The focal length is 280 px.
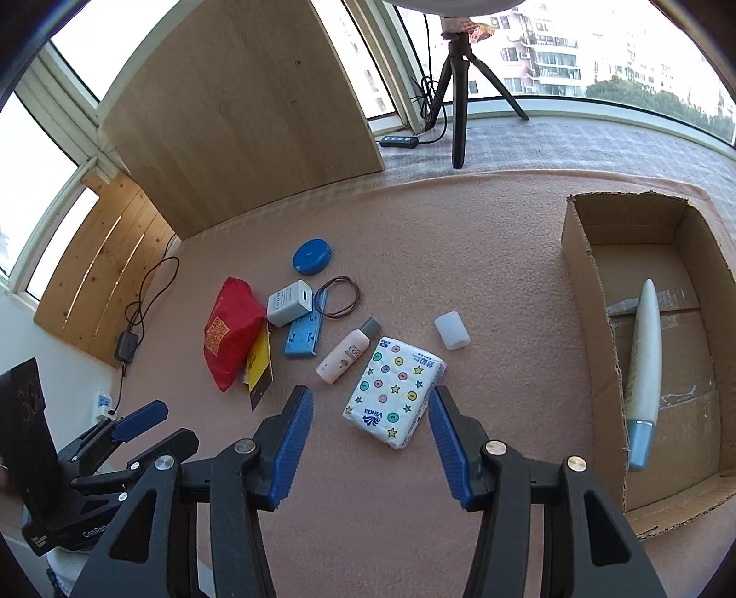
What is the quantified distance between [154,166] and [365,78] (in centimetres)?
46.4

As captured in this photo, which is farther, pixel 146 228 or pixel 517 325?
pixel 146 228

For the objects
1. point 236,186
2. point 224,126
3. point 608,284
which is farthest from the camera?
point 236,186

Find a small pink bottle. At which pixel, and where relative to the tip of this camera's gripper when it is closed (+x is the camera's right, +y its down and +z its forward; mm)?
[345,357], offset (-22, -4, 118)

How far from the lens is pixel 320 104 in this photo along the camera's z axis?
306 millimetres

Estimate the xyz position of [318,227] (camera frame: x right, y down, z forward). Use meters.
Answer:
(-0.071, -0.128, 0.374)

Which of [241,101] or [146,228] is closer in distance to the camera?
[241,101]

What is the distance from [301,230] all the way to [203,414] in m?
0.287

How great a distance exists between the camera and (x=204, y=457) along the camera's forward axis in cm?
27.7

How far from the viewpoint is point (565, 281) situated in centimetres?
21.1

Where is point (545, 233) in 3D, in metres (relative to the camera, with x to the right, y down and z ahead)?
(0.178, -0.087, 0.239)

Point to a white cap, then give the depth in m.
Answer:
(452,330), 0.226 m

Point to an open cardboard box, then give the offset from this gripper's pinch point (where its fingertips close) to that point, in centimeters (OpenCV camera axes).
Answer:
(594, 322), offset (16.1, -3.4, 2.9)

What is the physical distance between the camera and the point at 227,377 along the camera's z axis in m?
0.281

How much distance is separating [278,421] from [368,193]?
0.346 meters

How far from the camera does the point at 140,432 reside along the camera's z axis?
16.6cm

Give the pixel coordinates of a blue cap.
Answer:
(312, 257)

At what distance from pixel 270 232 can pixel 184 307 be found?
213 millimetres

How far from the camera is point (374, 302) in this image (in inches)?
11.05

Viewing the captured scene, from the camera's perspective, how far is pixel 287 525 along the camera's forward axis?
20.7 centimetres

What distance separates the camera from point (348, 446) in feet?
0.740
